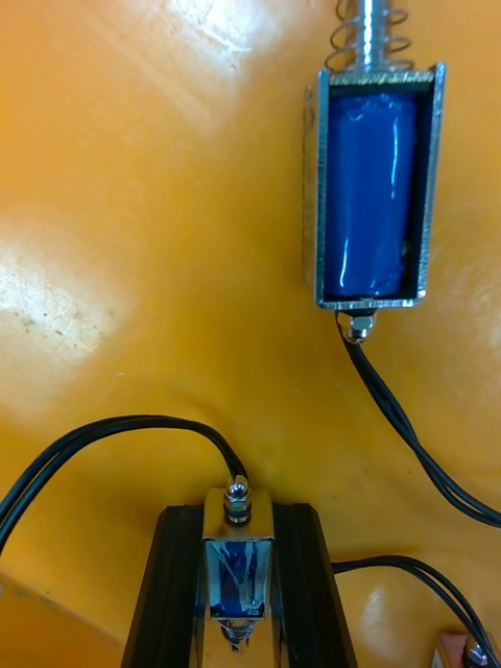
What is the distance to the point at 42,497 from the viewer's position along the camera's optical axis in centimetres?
10.5

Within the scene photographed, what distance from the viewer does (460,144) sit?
6.5 cm

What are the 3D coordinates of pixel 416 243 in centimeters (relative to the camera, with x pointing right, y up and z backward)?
(2.4, 1.1, -5.5)

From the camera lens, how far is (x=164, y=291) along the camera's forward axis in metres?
0.08

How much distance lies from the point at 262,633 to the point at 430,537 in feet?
0.20

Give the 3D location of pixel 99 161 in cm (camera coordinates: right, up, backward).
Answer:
(-2.4, 2.8, -7.0)

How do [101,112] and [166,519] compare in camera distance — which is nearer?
[101,112]

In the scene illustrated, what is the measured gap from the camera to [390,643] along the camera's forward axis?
0.381 feet

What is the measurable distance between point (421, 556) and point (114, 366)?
0.09m

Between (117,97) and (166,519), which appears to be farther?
(166,519)

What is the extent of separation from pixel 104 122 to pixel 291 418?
0.218ft

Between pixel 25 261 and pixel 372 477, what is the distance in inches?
3.41

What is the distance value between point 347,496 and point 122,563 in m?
0.07

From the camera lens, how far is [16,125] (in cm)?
6.9

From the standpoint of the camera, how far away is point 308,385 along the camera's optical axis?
8.4 centimetres

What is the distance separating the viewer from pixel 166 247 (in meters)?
0.07

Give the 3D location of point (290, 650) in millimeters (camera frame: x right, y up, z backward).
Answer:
(8, -52, -64)

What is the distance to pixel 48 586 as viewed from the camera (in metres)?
0.12

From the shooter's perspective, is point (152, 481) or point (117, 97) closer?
point (117, 97)

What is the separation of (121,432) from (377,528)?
0.07 m

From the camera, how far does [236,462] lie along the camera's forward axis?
92 millimetres
